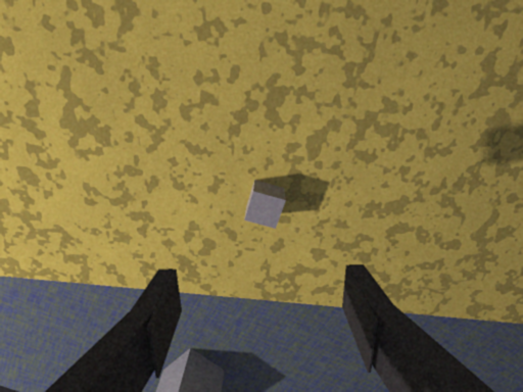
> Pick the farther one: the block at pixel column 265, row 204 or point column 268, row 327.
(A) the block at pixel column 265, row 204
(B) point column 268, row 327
B
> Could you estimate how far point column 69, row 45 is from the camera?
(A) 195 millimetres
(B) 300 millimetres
A
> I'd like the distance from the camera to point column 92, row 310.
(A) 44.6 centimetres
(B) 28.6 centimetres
B
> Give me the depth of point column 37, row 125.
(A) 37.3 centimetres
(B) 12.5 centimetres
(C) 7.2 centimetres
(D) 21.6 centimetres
D
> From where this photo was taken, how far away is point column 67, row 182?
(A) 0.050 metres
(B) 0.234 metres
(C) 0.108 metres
B
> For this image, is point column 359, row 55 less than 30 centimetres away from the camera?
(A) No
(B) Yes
B
